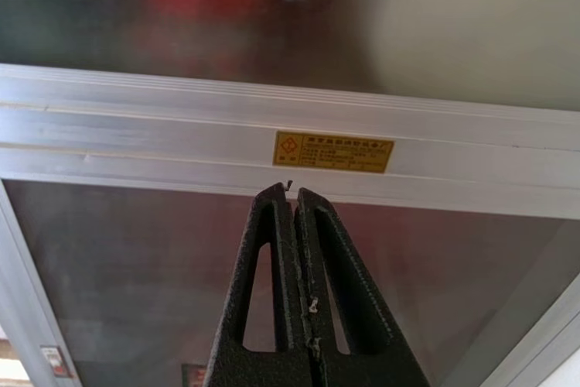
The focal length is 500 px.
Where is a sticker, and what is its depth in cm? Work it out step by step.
Pixel: (304, 151)
Edge pixels: (274, 147), (389, 156)
Span in the image = sqrt((389 - 274)^2 + (156 - 147)^2) = 115 px
Physical span ≈ 9.1 cm
Distance = focal length * physical span / span in the image = 500 * 9.1 / 115 = 39.6 cm
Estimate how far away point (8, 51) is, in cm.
35.3
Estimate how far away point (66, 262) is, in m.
0.510
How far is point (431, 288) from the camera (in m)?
0.522
